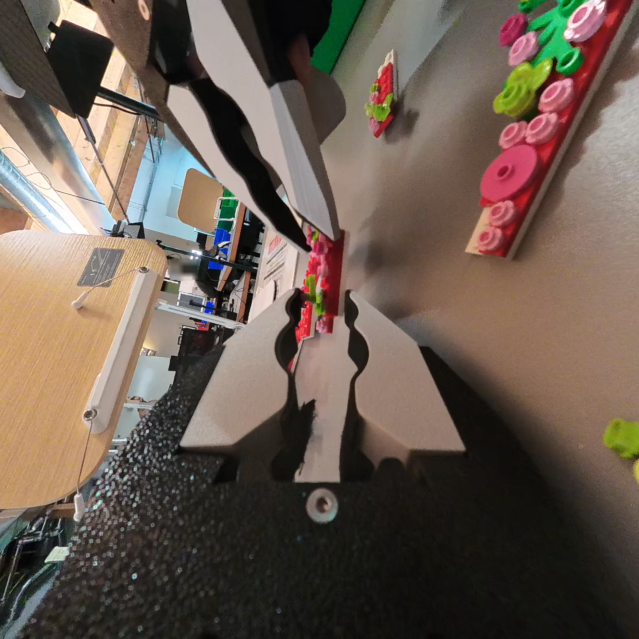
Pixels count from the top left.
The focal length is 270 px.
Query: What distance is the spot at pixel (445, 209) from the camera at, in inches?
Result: 4.6 inches.
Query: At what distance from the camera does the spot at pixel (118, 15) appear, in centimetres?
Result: 11.5 centimetres.
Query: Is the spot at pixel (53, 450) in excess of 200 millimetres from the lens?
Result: Yes.
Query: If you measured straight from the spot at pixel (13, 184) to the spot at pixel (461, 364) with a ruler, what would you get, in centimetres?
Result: 401.2 centimetres.
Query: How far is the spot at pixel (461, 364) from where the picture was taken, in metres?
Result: 0.096 metres.
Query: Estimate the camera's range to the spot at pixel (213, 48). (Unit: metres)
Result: 0.101 metres.
